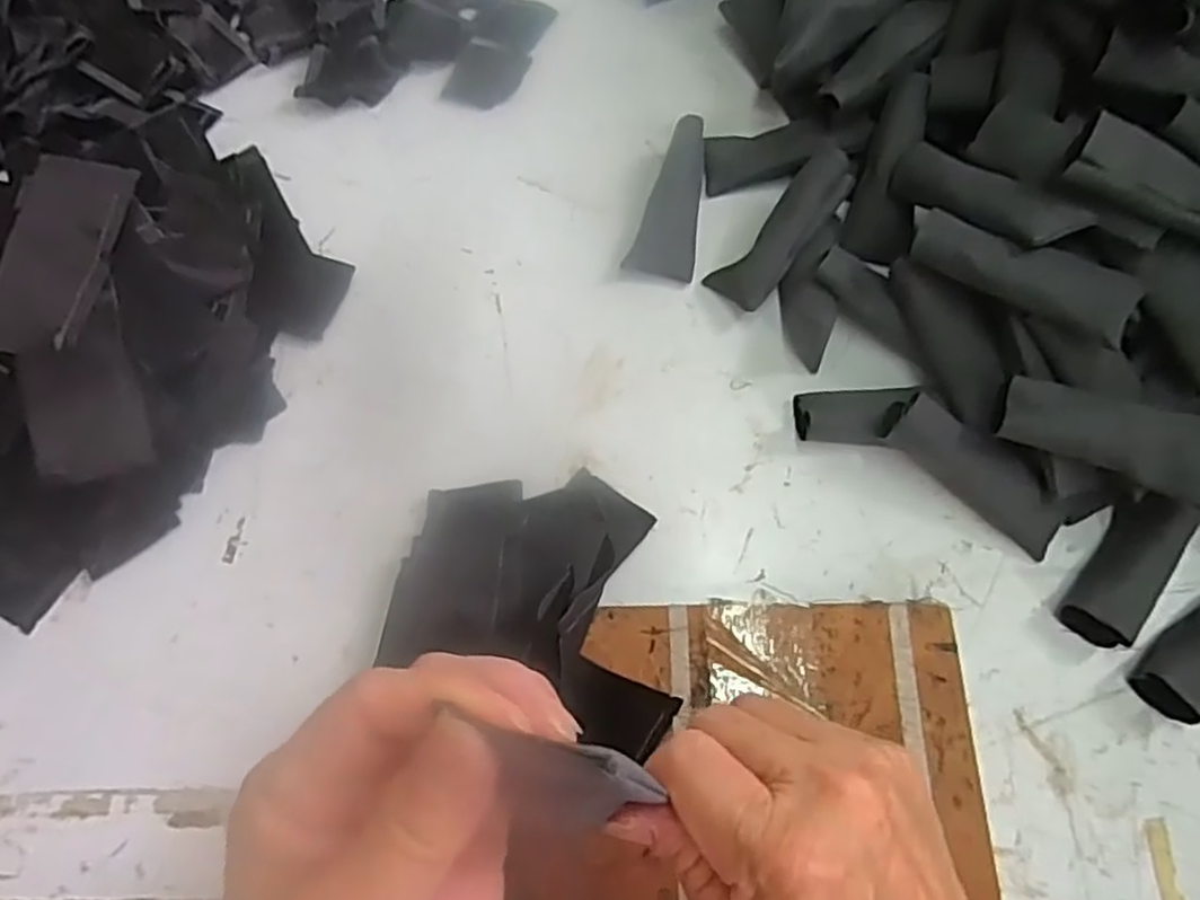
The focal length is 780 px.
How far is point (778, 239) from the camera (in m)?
0.454
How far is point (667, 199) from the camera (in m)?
0.483
